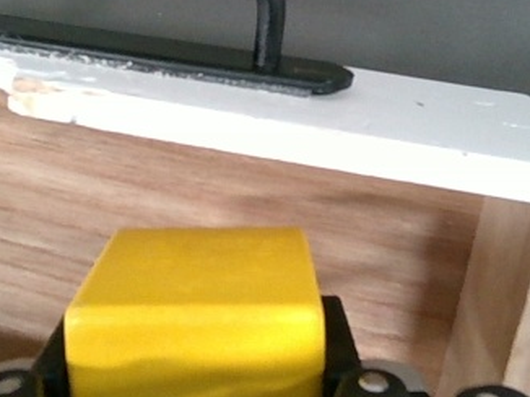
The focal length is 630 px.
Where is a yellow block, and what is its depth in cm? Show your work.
Pixel: (195, 324)
Endpoints: (69, 365), (322, 365)
Size in pixels = 322 − 69 = 253 px
Actual size ≈ 4.8 cm
Depth = focal length × actual size / size in pixels = 630 × 4.8 / 253 = 12.0 cm
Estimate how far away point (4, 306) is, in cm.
23.9
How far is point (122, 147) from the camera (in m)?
0.219
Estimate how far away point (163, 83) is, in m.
0.155
